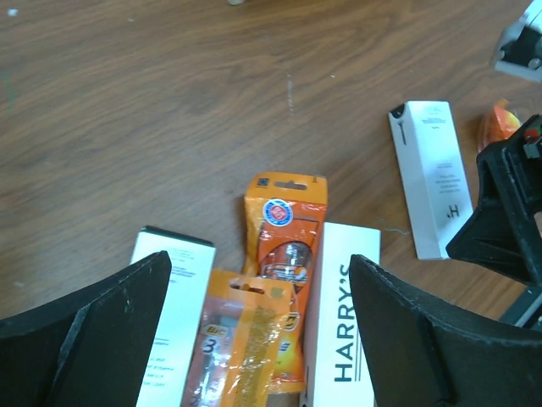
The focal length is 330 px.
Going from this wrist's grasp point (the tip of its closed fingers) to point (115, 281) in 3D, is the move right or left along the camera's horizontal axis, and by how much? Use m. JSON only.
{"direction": "left", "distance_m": 0.043}

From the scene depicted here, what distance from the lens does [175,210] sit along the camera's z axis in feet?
0.921

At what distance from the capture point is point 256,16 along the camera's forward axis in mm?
339

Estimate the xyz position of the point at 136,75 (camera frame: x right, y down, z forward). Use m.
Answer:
(-0.123, -0.115, 0.288)

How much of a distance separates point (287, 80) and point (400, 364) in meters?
0.304

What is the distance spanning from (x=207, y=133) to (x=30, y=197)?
0.481ft

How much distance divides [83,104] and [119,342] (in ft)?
0.784

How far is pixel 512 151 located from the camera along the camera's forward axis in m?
0.194

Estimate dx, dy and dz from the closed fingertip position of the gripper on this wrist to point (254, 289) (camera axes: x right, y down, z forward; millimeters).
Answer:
(-9, 41, 113)

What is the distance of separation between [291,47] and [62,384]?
350 mm

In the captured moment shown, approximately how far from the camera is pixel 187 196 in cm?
28.6

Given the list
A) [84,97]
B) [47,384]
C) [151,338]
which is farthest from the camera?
[84,97]

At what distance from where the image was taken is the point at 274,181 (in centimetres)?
27.8

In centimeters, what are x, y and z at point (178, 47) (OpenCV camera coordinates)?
(-9.1, -14.7, 30.5)

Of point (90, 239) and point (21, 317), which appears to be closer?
point (21, 317)

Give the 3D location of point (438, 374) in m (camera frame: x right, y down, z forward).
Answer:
(0.034, 0.035, 0.069)

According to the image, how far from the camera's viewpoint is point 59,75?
0.879 feet

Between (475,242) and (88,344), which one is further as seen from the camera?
(475,242)

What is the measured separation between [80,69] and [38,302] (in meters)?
0.188

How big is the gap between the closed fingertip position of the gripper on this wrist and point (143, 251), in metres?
0.122

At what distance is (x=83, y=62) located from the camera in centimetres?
27.6

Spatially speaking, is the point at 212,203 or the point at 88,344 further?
the point at 212,203

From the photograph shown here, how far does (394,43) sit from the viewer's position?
0.397 meters

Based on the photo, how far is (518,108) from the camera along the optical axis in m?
0.454

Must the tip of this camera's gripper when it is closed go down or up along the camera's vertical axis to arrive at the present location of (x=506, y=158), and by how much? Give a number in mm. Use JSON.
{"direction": "up", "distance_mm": 53}

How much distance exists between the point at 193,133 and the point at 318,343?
0.687 ft

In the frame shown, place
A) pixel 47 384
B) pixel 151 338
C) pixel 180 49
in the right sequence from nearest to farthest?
pixel 47 384, pixel 151 338, pixel 180 49
